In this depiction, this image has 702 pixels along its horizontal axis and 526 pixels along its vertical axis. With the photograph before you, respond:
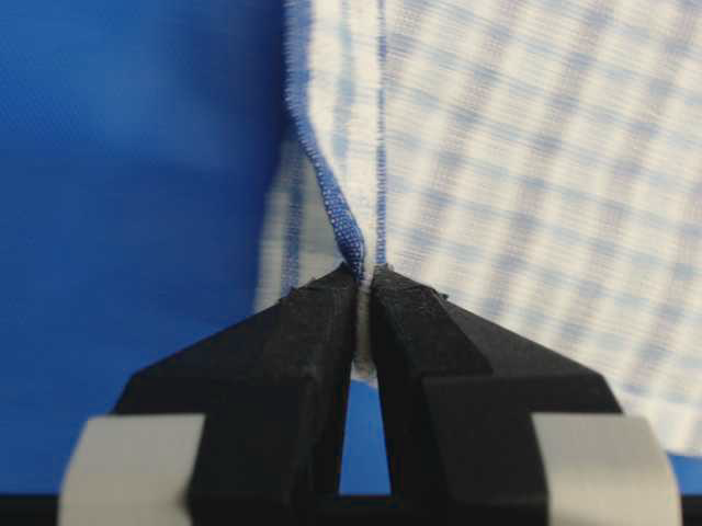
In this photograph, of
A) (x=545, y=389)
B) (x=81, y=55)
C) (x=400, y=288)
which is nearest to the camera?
(x=545, y=389)

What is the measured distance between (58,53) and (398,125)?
0.095 meters

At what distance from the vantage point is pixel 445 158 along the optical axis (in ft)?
0.654

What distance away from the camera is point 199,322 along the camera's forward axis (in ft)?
0.648

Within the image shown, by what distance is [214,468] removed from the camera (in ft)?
0.215

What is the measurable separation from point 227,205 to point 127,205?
2.7 centimetres

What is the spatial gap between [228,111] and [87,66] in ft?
0.130

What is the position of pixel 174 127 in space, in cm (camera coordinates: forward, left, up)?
(19.2, 4.5, 3.6)

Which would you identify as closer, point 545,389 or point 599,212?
point 545,389

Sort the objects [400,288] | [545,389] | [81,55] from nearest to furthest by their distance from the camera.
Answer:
[545,389] → [400,288] → [81,55]

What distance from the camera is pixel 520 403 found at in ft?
0.242

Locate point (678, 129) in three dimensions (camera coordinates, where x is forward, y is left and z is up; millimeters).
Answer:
(207, -101, 38)

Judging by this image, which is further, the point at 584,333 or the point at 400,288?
the point at 584,333

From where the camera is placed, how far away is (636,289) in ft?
0.690

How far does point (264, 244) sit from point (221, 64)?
2.02 inches

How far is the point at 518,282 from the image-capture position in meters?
0.206

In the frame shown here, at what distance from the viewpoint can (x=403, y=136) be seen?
19.7cm

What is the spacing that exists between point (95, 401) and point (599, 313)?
0.149m

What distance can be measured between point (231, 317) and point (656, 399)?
13.2 centimetres

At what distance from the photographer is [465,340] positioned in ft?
0.318

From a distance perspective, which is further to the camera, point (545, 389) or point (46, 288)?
point (46, 288)

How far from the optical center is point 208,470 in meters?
0.065

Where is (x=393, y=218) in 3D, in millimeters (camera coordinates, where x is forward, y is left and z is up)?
(200, -16, 11)
